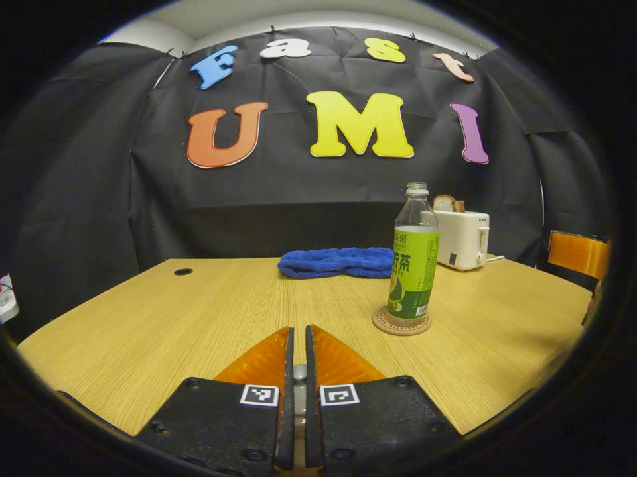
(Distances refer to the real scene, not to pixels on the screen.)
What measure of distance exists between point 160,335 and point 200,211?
498mm

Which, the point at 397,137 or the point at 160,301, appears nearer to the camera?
the point at 160,301

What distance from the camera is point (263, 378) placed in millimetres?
76

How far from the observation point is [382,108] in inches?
22.44

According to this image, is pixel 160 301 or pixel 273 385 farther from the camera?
pixel 160 301

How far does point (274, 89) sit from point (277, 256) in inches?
26.67

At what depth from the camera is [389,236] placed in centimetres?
62.7

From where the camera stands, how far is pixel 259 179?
0.594 meters

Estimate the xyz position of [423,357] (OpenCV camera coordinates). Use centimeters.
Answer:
(12.2, 14.9, 18.2)

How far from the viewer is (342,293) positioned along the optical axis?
0.378 m

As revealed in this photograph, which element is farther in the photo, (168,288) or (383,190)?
(383,190)

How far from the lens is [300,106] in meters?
0.578

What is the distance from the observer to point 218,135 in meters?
0.583

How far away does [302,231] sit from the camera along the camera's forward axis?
617mm

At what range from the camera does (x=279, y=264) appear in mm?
469

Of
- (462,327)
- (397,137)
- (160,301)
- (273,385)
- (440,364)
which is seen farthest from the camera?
(397,137)

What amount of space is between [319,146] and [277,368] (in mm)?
641

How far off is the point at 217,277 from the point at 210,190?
333mm

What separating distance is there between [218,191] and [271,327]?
0.514 meters

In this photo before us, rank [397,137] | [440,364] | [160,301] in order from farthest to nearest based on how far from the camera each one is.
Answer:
[397,137] → [160,301] → [440,364]

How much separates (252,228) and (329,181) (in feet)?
0.917

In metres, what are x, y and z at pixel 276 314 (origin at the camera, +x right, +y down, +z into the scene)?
(-0.062, 0.130, 0.296)

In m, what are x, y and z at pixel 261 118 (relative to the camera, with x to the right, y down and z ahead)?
(-0.180, -0.460, 0.585)
